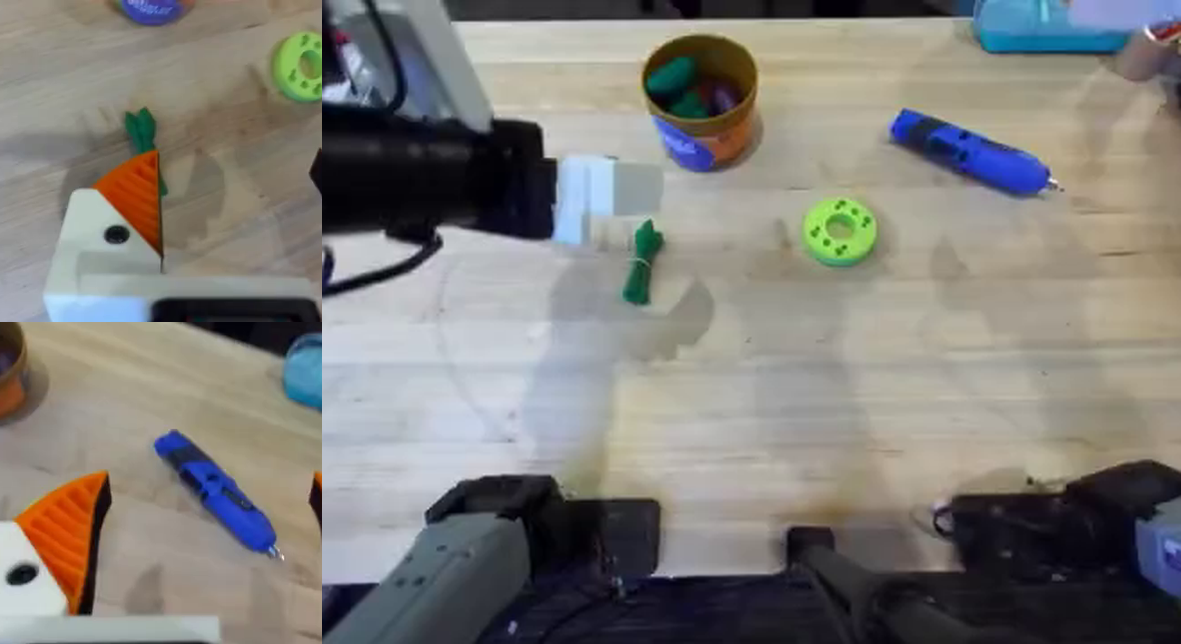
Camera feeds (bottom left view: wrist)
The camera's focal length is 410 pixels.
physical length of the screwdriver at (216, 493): 23 centimetres
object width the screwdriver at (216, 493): 5 centimetres
